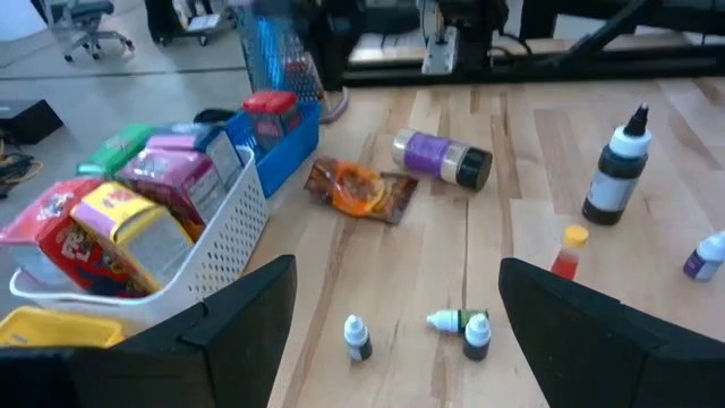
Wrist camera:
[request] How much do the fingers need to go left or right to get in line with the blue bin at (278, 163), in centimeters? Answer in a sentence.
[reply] Relative to the jaws, the side-to-side position of the blue bin at (278, 163) is 12.0 centimeters to the left.
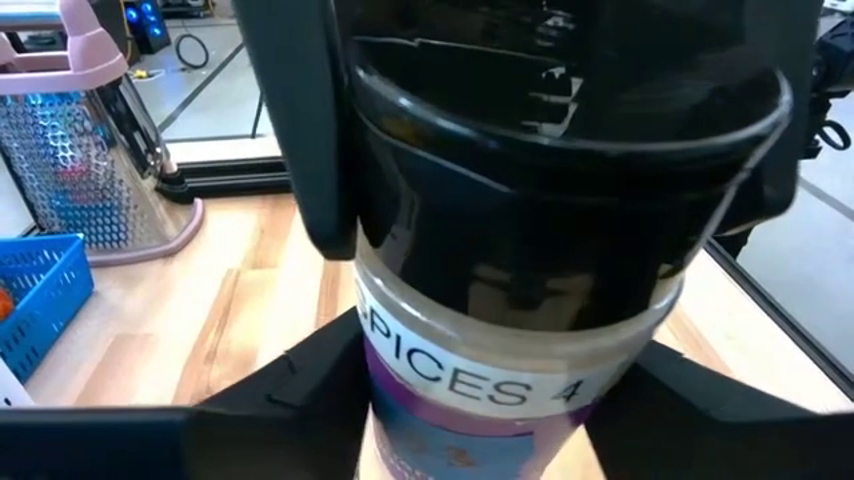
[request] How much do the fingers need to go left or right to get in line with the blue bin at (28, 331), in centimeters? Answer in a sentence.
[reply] Relative to the jaws, the side-to-side position of the blue bin at (28, 331) is 33.1 centimeters to the left.
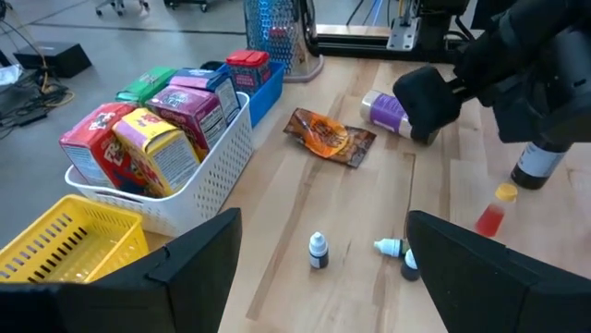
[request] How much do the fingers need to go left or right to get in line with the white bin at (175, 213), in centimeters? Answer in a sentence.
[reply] Relative to the jaws, the side-to-side position of the white bin at (175, 213) is 13.2 centimeters to the left.
